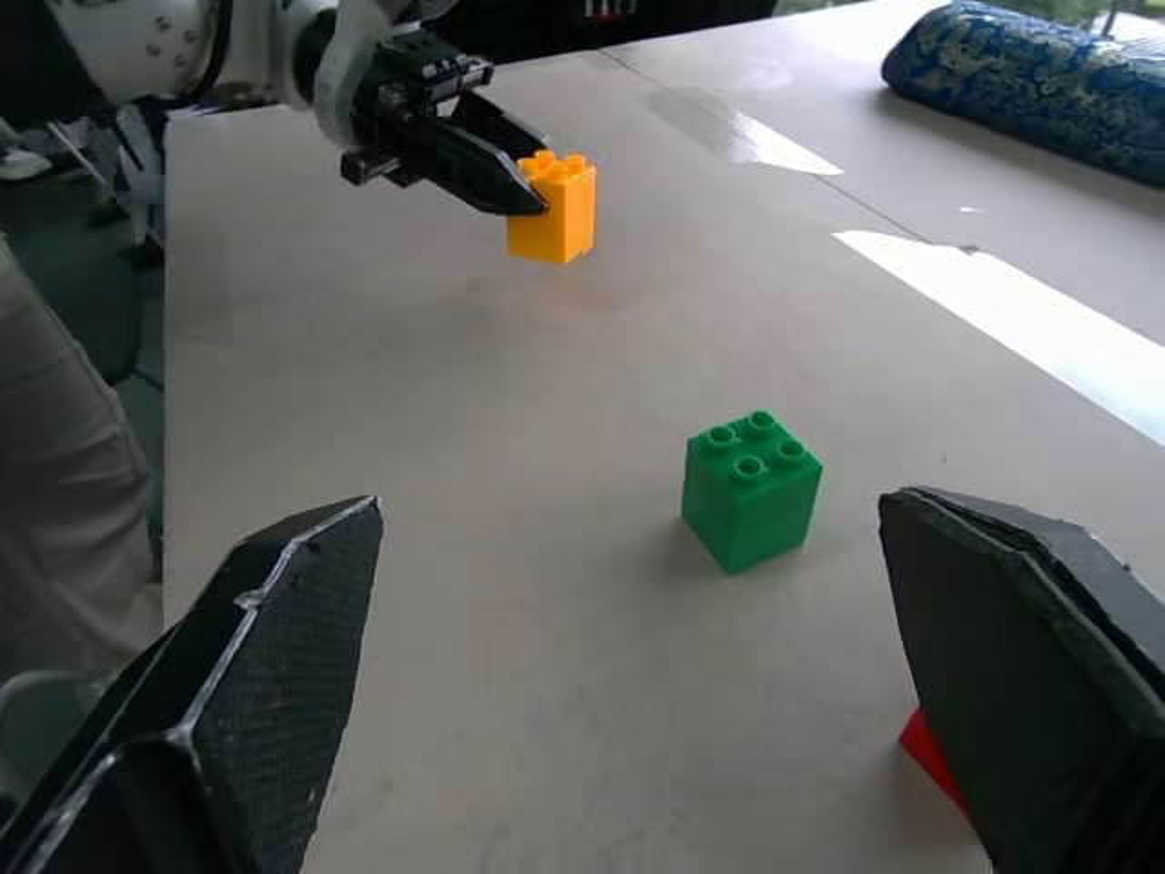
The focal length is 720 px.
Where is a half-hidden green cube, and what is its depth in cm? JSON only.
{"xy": [750, 474], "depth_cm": 20.6}
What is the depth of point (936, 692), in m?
0.084
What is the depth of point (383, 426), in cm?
28.5
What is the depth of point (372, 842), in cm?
17.4
